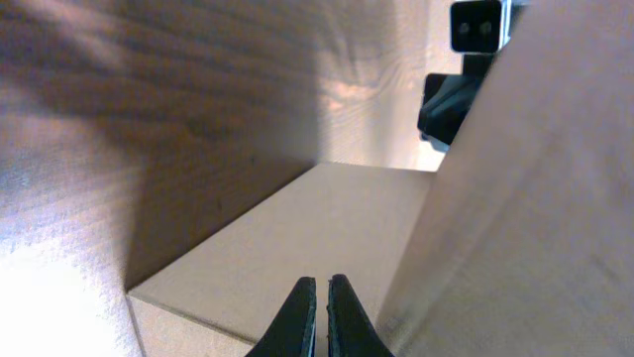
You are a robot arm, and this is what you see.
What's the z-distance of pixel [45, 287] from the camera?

4.2 inches

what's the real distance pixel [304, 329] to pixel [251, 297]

2.9 inches

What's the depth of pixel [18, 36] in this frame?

3.7 inches

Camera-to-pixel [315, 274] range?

5.7 inches

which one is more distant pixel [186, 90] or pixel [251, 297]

pixel [186, 90]

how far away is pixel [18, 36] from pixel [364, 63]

13.6 inches

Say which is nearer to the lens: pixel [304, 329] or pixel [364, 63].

pixel [304, 329]

